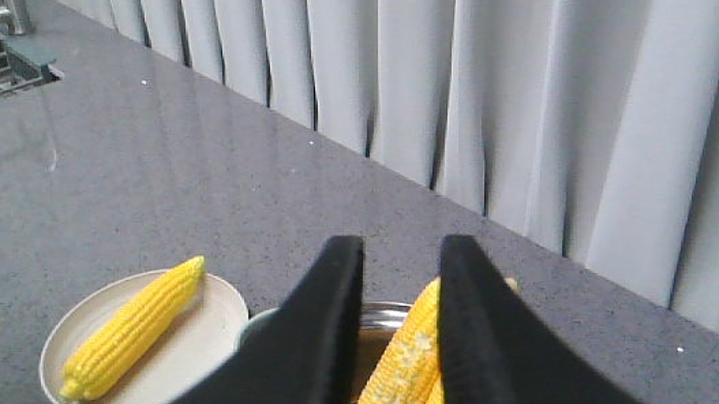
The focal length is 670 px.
- For a two-finger grasp, how wide is the yellow corn cob at (113, 348)?
- 4.7 centimetres
